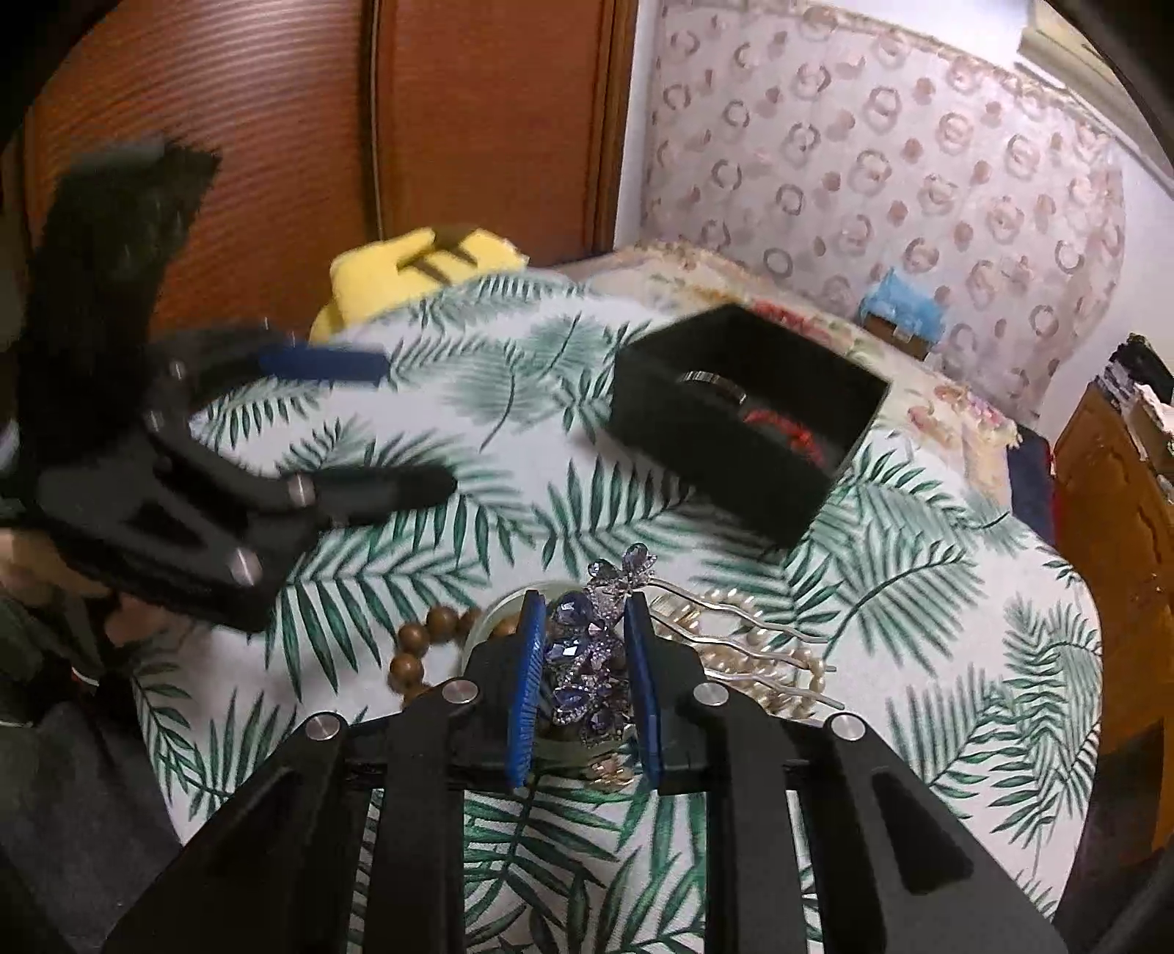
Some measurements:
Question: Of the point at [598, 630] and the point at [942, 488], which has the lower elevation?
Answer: the point at [942, 488]

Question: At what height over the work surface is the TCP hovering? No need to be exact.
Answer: 5 cm

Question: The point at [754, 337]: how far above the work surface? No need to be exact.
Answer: 4 cm

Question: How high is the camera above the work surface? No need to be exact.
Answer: 17 cm

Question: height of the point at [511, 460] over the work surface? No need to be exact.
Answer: 0 cm

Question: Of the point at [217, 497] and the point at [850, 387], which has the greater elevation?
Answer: the point at [217, 497]

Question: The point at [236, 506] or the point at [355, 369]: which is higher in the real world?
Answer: the point at [236, 506]

